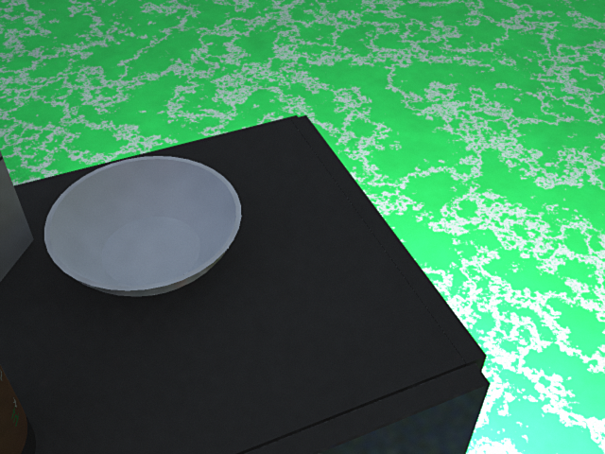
In this image, the depth of the bowl near (143, 225) is roughly 17.1 inches.
Pixel (7, 337) has a depth from the camera of 14.9 inches.
From where the picture was taken, pixel (424, 127) is about 57.9 inches away.
Pixel (189, 245) lies at roughly 16.6 inches from the camera.
